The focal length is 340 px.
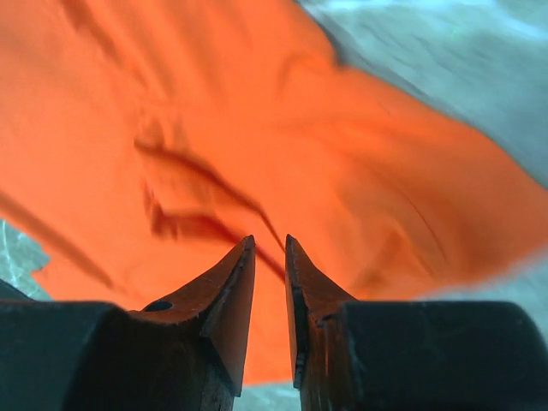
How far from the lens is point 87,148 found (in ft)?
0.822

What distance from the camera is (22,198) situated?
12.08 inches

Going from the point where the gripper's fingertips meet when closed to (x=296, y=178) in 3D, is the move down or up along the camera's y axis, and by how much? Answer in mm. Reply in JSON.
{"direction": "up", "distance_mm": 34}

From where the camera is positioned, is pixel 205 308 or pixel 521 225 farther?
pixel 521 225

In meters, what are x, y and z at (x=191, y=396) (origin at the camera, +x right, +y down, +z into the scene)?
(-0.016, 0.035, 0.060)

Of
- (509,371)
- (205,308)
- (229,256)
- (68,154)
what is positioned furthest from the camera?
(68,154)

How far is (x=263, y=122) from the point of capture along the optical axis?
0.197 meters

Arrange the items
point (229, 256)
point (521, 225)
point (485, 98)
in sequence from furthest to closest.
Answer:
point (521, 225) > point (485, 98) > point (229, 256)

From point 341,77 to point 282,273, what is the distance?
0.482 feet

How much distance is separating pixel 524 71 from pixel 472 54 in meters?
0.024

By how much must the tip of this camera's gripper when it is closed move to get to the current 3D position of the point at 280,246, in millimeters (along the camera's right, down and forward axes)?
(5, 12, 92)

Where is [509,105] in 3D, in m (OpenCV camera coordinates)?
(0.109, -0.047, 0.159)

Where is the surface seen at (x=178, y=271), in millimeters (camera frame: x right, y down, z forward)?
(-89, 59, 293)

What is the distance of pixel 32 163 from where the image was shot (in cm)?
27.8

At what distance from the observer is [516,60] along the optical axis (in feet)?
0.489

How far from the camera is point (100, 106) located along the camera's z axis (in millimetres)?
227

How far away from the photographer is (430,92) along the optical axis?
16.6cm

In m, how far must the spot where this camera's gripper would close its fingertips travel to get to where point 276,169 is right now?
0.073

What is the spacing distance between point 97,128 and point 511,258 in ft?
0.931

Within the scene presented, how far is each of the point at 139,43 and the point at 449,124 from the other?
0.580ft

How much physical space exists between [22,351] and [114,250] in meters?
0.305

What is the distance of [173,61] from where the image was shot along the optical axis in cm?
19.1

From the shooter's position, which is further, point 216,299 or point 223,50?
point 223,50

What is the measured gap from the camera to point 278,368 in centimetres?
31.7

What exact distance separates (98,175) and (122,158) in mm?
33

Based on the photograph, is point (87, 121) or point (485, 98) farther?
point (87, 121)

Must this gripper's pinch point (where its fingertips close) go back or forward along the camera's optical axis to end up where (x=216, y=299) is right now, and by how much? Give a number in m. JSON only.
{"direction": "back", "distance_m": 0.069}
